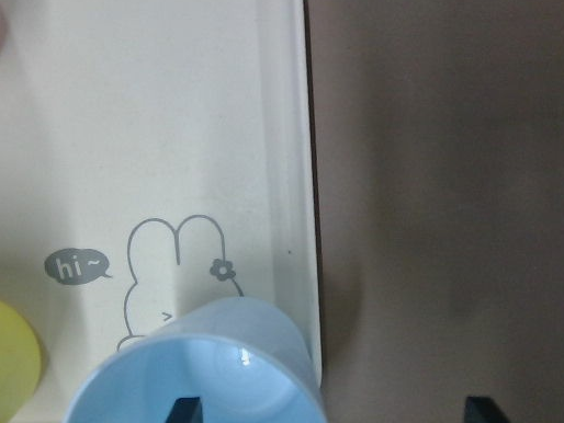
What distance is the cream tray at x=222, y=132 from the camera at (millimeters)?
About 209 millimeters
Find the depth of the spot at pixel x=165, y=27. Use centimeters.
About 20.7 centimeters
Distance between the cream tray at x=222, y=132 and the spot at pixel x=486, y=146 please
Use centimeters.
About 10.6 centimeters
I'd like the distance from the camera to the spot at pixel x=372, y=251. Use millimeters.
About 210 millimeters
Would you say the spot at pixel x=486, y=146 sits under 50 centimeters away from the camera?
Yes
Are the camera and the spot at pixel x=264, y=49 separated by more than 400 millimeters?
No
